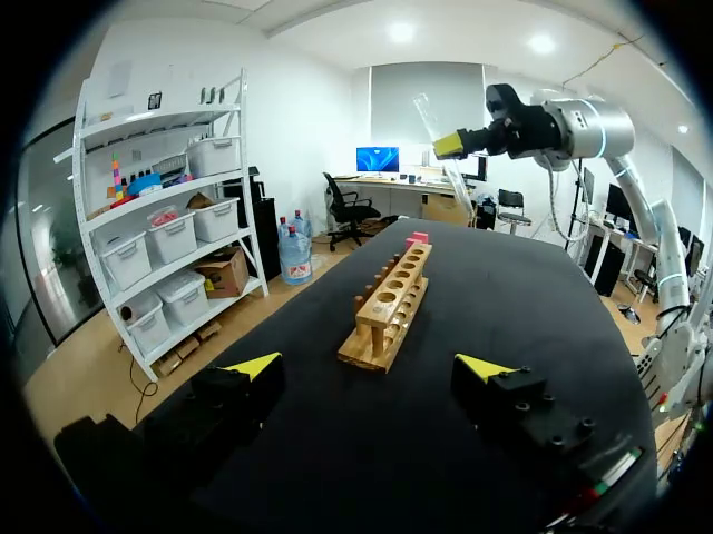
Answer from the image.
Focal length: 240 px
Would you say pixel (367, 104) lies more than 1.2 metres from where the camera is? yes
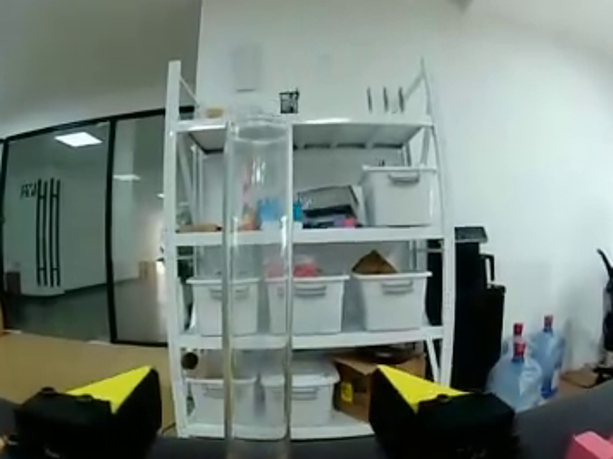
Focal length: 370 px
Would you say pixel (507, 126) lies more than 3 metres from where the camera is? no
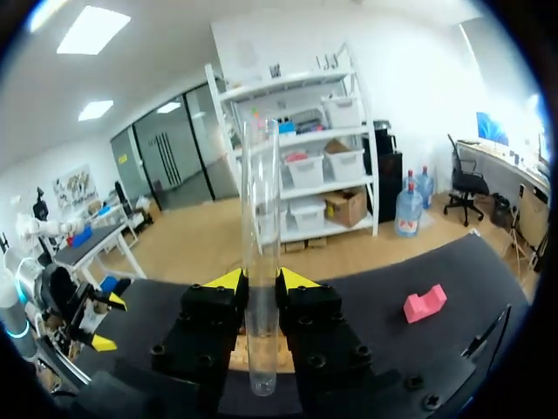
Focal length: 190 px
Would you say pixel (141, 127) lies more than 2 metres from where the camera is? yes
